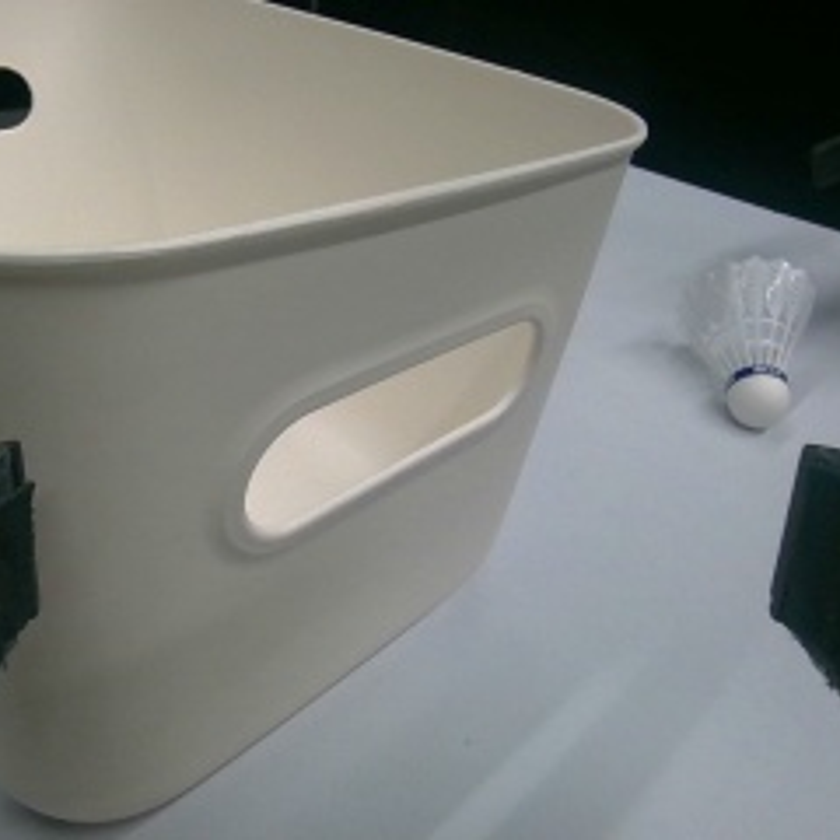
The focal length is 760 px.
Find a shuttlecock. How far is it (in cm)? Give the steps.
Pixel: (747, 306)
Opposite edges: (684, 325), (790, 349)
Size in pixels = sqrt((790 - 684)^2 + (349 - 325)^2) = 109 px
Actual size ≈ 4.9 cm
Depth = focal length * actual size / size in pixels = 760 * 4.9 / 109 = 34.2 cm
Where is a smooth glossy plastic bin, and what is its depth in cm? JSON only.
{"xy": [208, 271], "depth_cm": 9.6}
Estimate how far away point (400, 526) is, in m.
0.18
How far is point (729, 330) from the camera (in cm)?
35.8
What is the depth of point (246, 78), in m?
0.28
